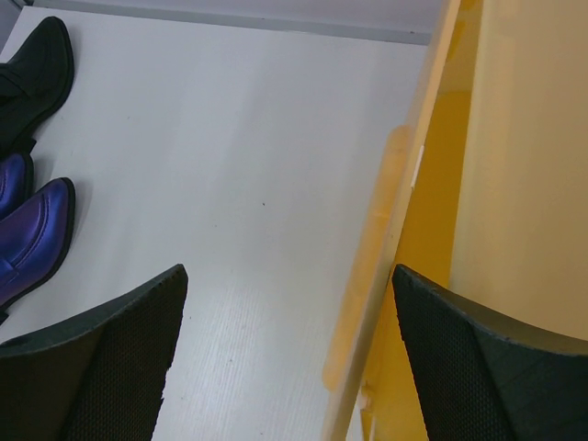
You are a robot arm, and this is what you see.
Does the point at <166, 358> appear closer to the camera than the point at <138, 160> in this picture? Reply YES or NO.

YES

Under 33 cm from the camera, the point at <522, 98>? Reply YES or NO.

YES

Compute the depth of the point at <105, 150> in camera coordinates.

Close to 60.2 cm.

